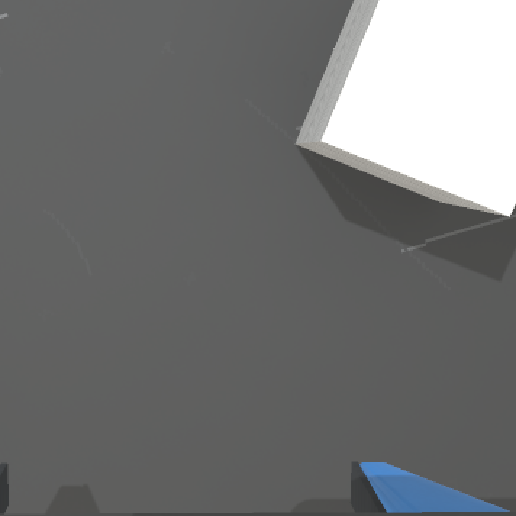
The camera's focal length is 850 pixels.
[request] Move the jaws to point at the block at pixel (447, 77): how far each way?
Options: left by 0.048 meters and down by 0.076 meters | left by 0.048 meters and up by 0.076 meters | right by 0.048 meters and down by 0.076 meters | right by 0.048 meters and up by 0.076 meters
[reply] right by 0.048 meters and up by 0.076 meters
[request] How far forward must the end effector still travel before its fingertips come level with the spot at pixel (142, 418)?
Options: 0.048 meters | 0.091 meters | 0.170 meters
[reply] 0.048 meters
